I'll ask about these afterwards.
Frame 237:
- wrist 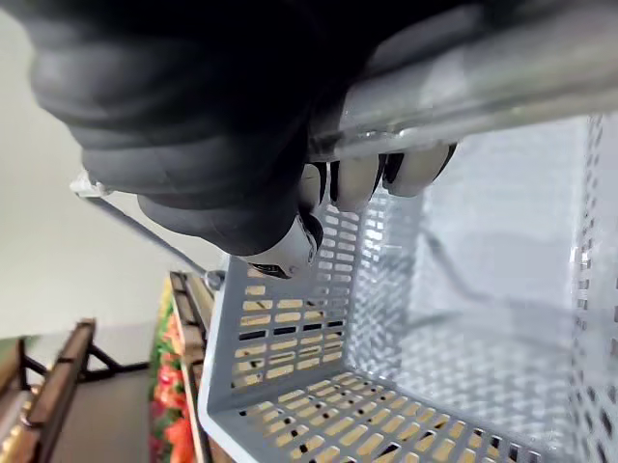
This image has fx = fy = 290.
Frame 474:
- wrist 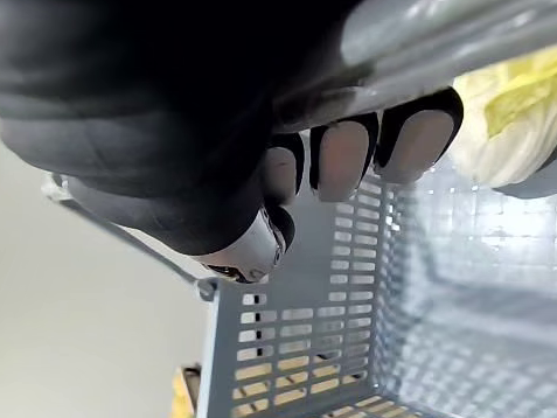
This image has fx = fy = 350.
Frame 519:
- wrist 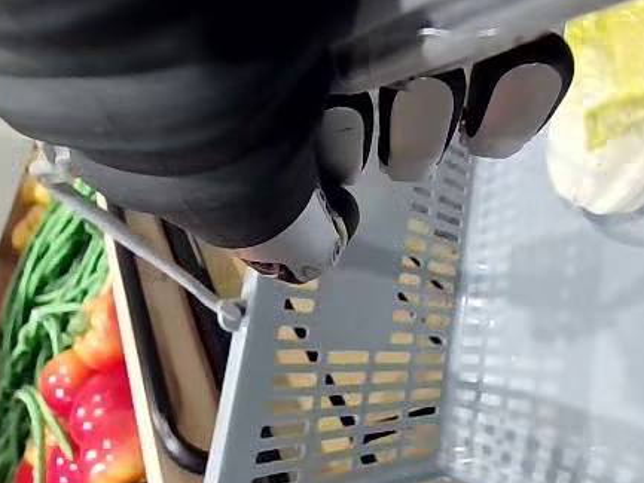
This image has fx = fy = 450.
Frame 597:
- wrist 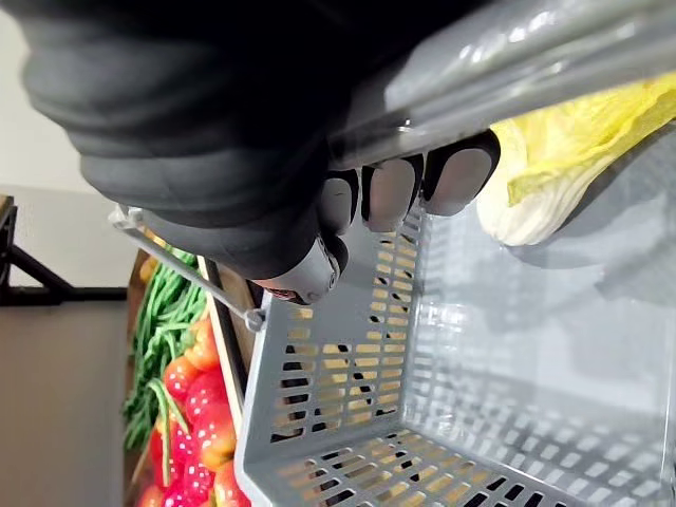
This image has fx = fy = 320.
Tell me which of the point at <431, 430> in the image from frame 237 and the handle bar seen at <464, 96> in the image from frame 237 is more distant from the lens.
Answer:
point at <431, 430> in the image from frame 237
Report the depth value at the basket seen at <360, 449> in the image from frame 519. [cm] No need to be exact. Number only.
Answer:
30
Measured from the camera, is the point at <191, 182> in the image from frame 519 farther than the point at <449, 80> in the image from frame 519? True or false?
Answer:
false
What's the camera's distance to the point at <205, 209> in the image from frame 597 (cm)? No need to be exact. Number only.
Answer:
6
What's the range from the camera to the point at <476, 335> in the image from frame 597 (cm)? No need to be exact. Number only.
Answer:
28
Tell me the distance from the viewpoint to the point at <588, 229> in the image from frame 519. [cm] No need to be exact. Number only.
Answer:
27
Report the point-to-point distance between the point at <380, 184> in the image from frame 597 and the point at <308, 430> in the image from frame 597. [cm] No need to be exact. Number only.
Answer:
24
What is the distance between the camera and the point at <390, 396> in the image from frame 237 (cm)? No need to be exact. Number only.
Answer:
30
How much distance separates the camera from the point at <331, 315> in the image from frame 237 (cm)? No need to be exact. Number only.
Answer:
34
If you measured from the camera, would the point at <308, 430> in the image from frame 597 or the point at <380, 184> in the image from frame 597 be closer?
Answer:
point at <380, 184> in the image from frame 597
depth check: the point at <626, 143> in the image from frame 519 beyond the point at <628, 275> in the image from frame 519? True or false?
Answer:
false
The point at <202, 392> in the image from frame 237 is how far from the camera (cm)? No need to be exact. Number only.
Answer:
26
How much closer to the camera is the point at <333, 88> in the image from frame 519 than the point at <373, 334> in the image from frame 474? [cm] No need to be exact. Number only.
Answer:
26
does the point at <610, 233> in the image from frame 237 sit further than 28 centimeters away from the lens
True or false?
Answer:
false
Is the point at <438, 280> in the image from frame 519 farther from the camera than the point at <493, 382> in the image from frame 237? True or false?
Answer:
true
